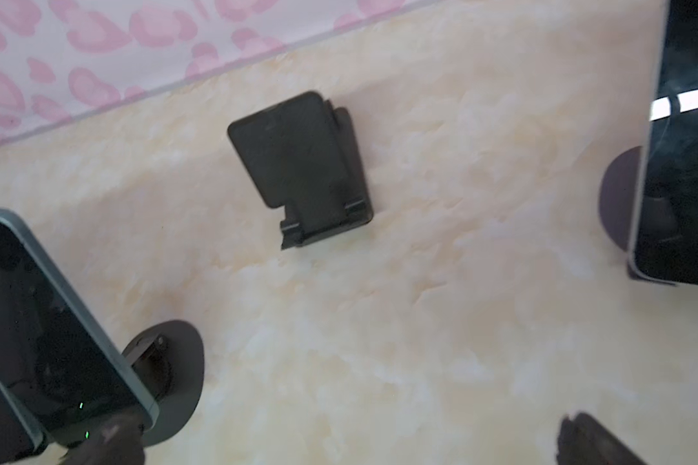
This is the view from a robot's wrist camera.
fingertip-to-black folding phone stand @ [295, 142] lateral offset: Left by 3 cm
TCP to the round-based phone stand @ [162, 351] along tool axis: 18 cm
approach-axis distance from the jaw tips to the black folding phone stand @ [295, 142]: 21 cm
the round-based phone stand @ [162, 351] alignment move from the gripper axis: Left by 14 cm and down by 16 cm
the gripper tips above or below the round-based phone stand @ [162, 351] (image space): Below
